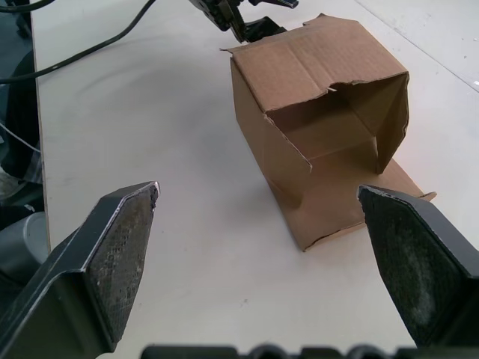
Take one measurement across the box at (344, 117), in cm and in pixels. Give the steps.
Physical size ≈ 11.3 cm
Edges: (255, 155), (406, 92)
Size in pixels = √((406 - 255)² + (155 - 92)²) = 164 px
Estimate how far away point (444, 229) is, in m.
0.066
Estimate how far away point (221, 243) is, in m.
0.208
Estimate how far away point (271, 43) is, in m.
0.218
